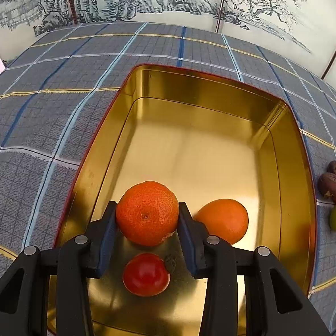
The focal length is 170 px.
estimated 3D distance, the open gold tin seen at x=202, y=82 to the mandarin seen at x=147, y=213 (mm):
141
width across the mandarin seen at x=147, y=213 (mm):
40
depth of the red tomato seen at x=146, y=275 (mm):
90
